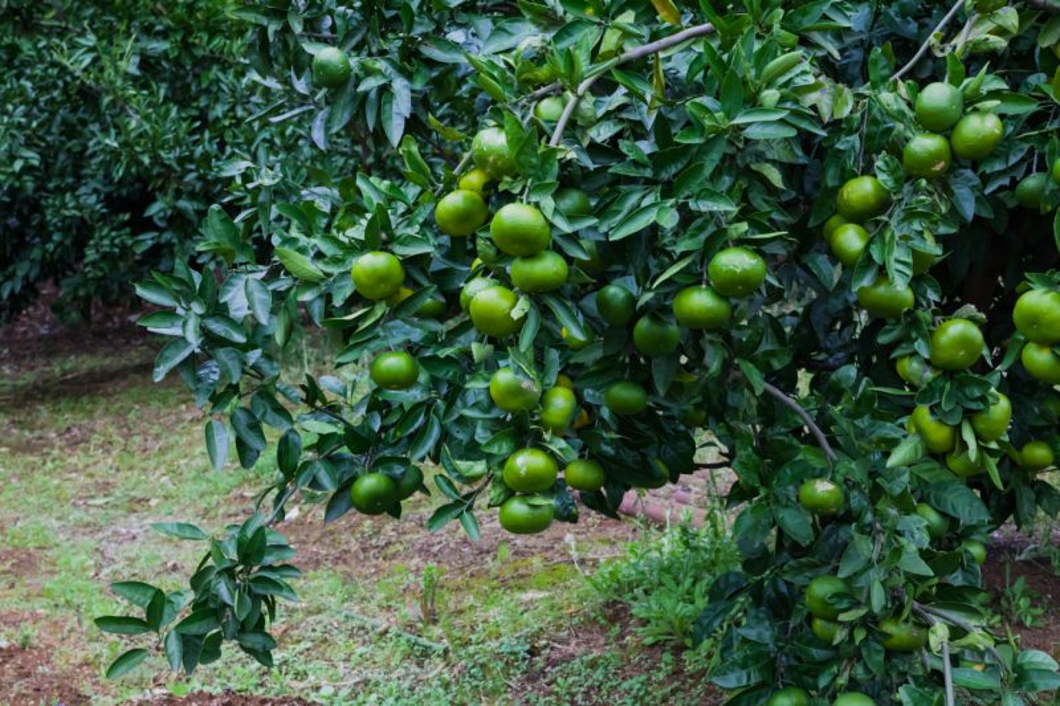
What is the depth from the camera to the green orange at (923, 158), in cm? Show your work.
Edge pixels: (901, 155), (952, 155)
Actual span across the line of sight ≈ 7.0 cm
Apparent span = 952 - 901 = 51 px
Focal length ≈ 1110 px
Distance from the camera = focal length · actual span / apparent span = 1110 · 7.0 / 51 = 152.4 cm
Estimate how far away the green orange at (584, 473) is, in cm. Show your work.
Edge pixels: (563, 474), (604, 474)
Actual span across the line of sight ≈ 6.3 cm
Apparent span = 604 - 563 = 41 px
Distance from the camera = focal length · actual span / apparent span = 1110 · 6.3 / 41 = 170.6 cm
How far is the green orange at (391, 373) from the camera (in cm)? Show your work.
Edge pixels: (369, 370), (419, 370)
Actual span across the line of sight ≈ 7.5 cm
Apparent span = 419 - 369 = 50 px
Distance from the camera = focal length · actual span / apparent span = 1110 · 7.5 / 50 = 166.5 cm
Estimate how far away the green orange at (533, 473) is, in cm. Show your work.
Edge pixels: (502, 471), (558, 471)
Actual span across the line of sight ≈ 7.5 cm
Apparent span = 558 - 502 = 56 px
Distance from the camera = focal length · actual span / apparent span = 1110 · 7.5 / 56 = 148.7 cm
